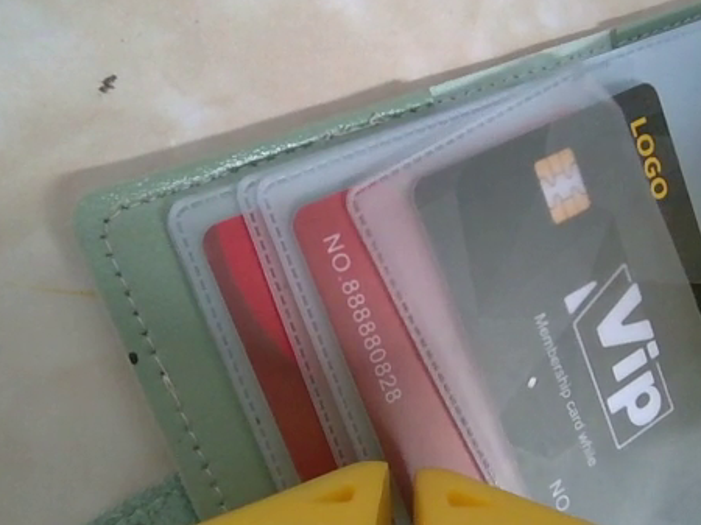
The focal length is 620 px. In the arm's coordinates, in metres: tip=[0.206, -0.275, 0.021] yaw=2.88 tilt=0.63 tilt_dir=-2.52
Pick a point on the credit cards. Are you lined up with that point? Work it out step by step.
Credit cards: pixel (338, 345)
Where the gripper would land if lowered vertically: (399, 494)
Offset right in the image ≈ -0.010 m
Offset up in the image ≈ 0.023 m
Image right, in the arm's axes = (cos(yaw), sin(yaw)) = (cos(2.88), sin(2.88)) = (-0.966, 0.259)
Image up, in the arm's axes = (-sin(yaw), cos(yaw)) = (-0.259, -0.966)
Move = offset right × image right + offset up × image up = -0.010 × (-0.966, 0.259) + 0.023 × (-0.259, -0.966) = (0.004, -0.025) m
Goal = tip + move = (0.206, -0.275) + (0.004, -0.025) = (0.210, -0.300) m
Length of the move = √(0.004² + (-0.025)²) = 0.025 m
Lined up (within 0.02 m)? 0.025 ≥ 0.02, so no
